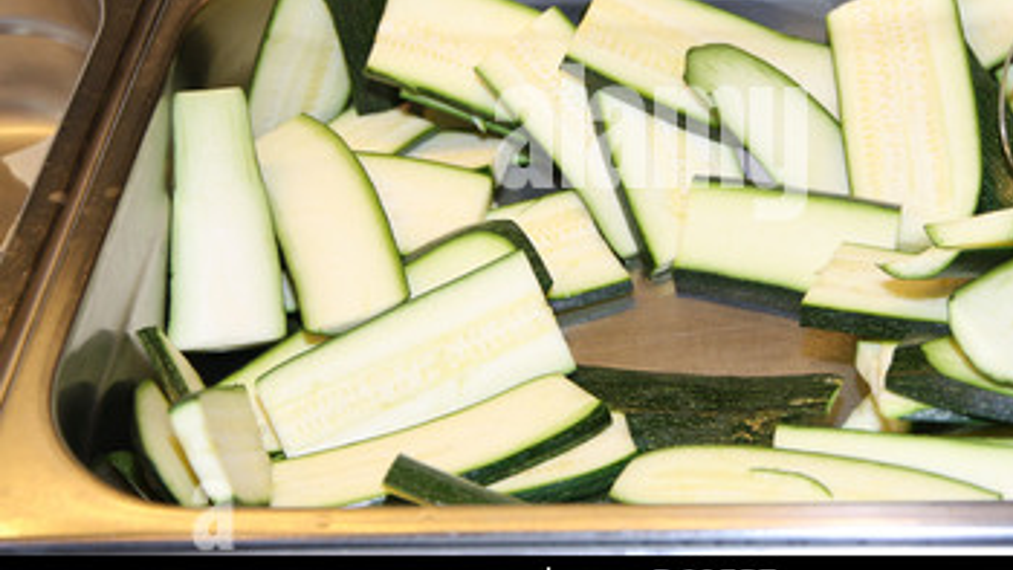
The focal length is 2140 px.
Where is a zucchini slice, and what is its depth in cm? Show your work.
Position in the image: (777, 478)
Opposite edges: (620, 473), (997, 493)
Apparent size = √((997 - 620)² + (493 - 473)²) = 378 px
Real size ≈ 10.0 cm
Distance from the camera = focal length × real size / apparent size = 2140 × 10.0 / 378 = 56.6 cm
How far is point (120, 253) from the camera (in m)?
0.623
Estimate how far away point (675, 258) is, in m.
0.654
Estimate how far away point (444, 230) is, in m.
0.670
